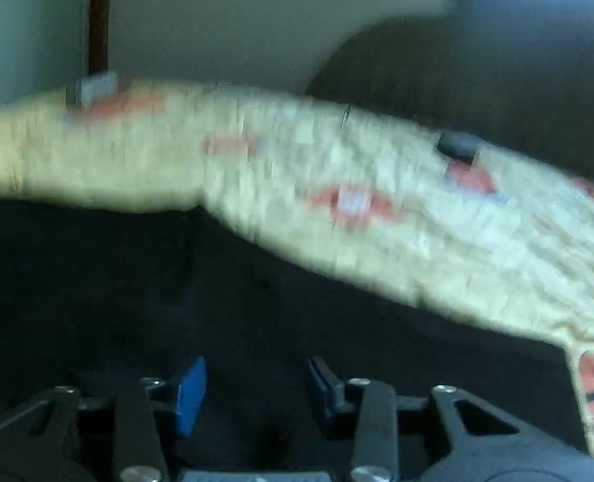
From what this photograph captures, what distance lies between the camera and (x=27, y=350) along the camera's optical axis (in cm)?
15.8

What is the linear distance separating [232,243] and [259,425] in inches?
5.90

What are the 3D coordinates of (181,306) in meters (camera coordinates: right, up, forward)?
(-0.064, -0.036, 0.211)

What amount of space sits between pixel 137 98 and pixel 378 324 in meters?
0.680

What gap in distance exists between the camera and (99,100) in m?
0.638

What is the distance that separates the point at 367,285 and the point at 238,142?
1.054ft

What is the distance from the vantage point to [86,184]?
342mm

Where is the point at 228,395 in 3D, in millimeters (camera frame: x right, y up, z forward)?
(-29, -67, 160)

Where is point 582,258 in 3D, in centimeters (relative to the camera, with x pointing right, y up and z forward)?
(34.5, -1.3, 37.7)

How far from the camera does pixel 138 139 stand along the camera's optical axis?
475 millimetres

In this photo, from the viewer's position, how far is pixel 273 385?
173 mm

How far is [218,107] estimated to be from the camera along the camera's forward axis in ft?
2.246

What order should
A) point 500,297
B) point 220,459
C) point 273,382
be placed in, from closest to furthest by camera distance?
point 220,459 → point 273,382 → point 500,297

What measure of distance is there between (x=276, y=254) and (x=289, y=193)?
0.411 feet

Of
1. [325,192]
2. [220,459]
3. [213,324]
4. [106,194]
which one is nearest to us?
[220,459]

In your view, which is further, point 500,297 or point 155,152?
point 155,152

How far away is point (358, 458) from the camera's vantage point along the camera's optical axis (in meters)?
0.060

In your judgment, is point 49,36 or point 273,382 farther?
point 49,36

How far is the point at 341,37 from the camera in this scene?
110.8cm

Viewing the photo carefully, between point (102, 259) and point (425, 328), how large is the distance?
209mm

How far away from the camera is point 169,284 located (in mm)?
225

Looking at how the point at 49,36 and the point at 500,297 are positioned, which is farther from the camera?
the point at 49,36

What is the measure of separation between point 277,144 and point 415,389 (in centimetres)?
40.3
